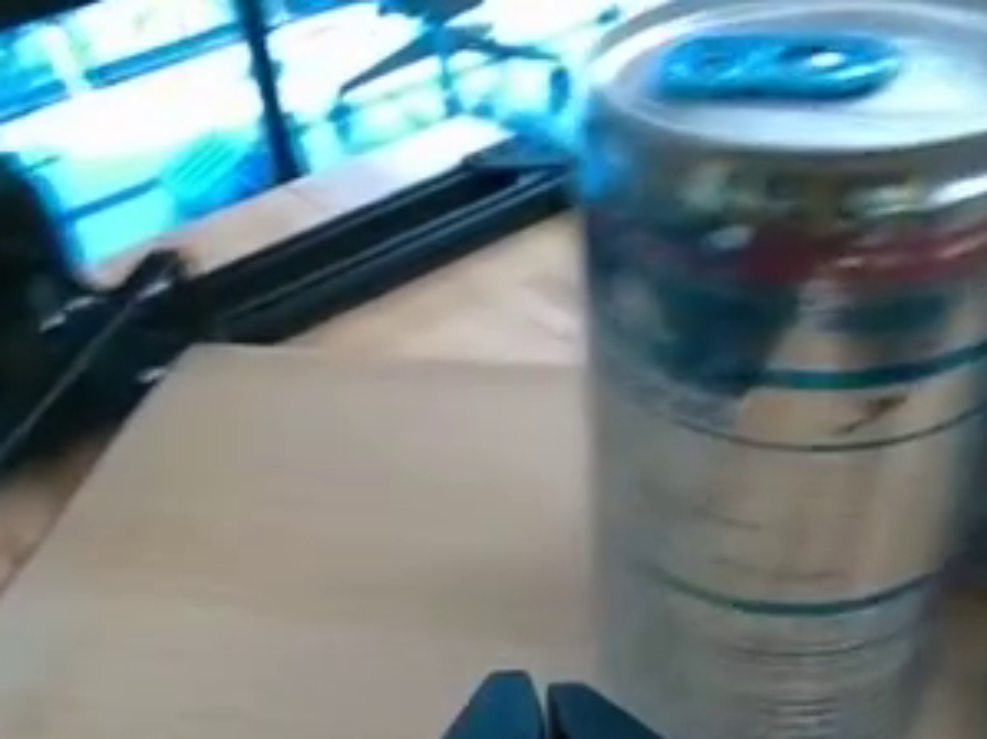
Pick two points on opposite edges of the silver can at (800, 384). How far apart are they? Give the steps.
Physical span ≈ 5.0 cm
Endpoints: (589, 323), (982, 437)
Span in the image = √((982 - 589)² + (437 - 323)²) = 409 px
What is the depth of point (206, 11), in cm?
353.7
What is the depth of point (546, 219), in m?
0.697
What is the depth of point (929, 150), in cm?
10.4
